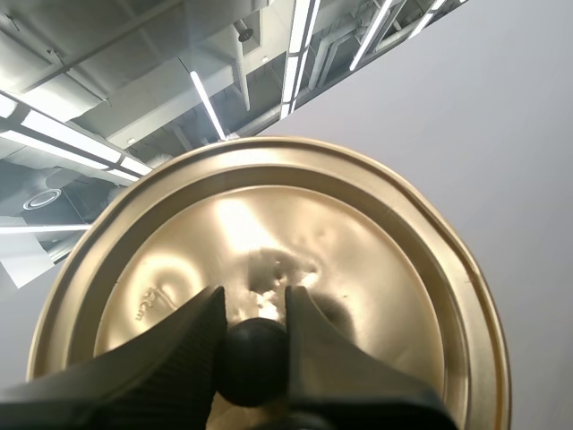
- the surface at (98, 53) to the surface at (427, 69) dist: 6.4 ft
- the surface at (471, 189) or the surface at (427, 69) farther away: the surface at (427, 69)
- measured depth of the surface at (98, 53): 6.0 ft
